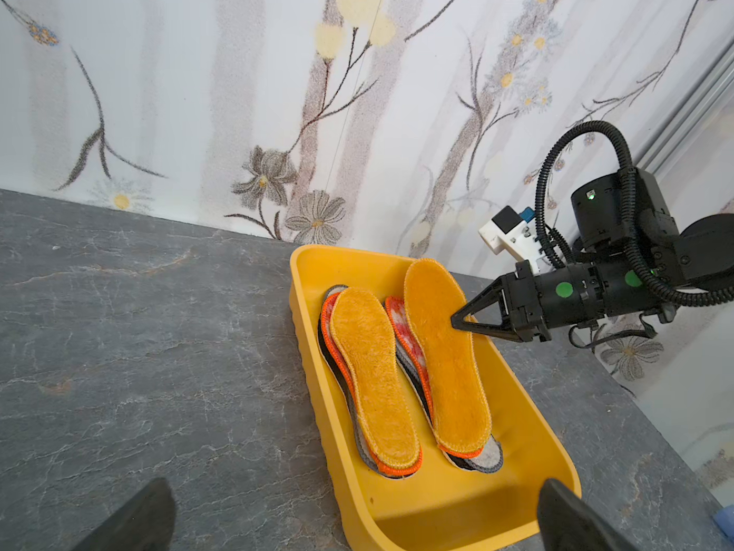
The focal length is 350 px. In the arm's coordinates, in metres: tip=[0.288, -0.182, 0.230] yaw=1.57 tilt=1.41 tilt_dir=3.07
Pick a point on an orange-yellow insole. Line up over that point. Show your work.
Orange-yellow insole: pixel (373, 370)
Spot straight below the gripper: below the picture
Offset right in the picture ~ 0.085 m
Offset up in the picture ~ 0.211 m
Picture right, in the arm's axes = (cos(yaw), sin(yaw)) = (cos(1.57), sin(1.57)) = (0.001, 1.000)
Picture up, in the arm's axes = (-sin(yaw), cos(yaw)) = (-1.000, 0.001)
Move = offset right * picture right + offset up * picture up = 0.085 * (0.001, 1.000) + 0.211 * (-1.000, 0.001) = (-0.211, 0.085) m
Goal = tip + move = (0.288, -0.182) + (-0.211, 0.085) = (0.077, -0.097) m
Length of the move = sqrt((-0.211)**2 + 0.085**2) = 0.227 m
Lined up already (within 0.02 m)? 0.227 >= 0.02, so no
